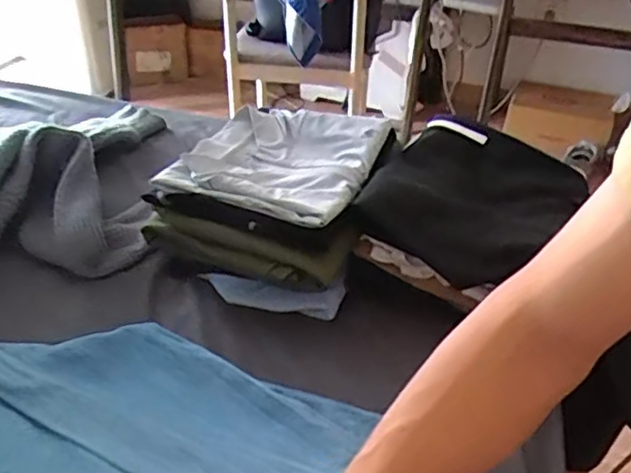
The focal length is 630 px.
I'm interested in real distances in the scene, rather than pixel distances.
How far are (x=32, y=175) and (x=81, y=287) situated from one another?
17.4cm

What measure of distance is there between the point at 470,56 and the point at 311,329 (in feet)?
4.97

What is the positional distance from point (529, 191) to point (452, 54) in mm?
1281

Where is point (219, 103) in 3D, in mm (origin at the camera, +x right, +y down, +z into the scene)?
(-379, -526, 2495)

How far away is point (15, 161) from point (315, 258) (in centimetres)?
46.8

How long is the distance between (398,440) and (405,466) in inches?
0.70

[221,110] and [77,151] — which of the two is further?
[221,110]

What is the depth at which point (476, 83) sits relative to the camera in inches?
83.55

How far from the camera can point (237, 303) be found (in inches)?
32.67

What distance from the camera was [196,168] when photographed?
806 millimetres

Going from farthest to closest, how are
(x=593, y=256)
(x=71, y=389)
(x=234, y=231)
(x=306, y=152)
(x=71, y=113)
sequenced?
(x=71, y=113)
(x=306, y=152)
(x=234, y=231)
(x=71, y=389)
(x=593, y=256)

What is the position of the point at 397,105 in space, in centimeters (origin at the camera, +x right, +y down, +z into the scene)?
(29.0, -46.2, 223.1)

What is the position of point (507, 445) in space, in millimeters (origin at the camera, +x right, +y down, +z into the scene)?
(132, 143, 435)

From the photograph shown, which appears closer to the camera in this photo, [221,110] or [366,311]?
[366,311]

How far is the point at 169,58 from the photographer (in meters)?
2.61

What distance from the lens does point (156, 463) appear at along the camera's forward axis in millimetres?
610

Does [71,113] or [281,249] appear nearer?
[281,249]

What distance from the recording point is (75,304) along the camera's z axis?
0.83 metres

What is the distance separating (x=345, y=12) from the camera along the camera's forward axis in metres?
1.43

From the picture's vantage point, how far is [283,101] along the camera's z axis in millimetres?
2276

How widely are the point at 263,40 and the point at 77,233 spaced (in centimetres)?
99.1

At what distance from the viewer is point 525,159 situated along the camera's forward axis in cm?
84.7

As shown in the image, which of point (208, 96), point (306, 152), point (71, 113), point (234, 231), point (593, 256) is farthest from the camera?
point (208, 96)
